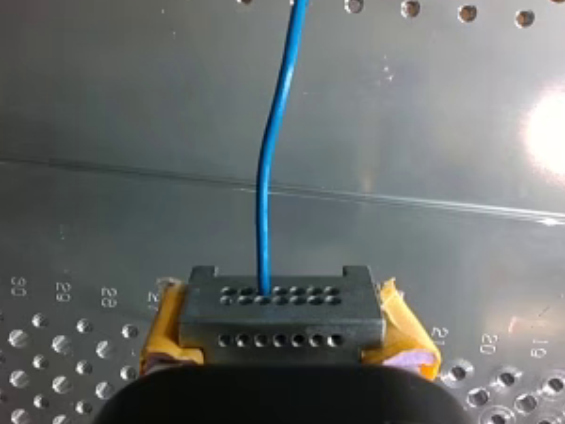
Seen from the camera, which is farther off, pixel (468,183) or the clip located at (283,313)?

Pixel (468,183)

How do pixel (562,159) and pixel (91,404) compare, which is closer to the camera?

Pixel (562,159)

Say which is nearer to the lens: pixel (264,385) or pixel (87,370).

Pixel (264,385)

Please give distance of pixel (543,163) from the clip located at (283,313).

6 inches

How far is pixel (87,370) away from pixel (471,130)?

8 inches

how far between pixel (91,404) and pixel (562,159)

9 inches

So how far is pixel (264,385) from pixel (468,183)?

7 inches

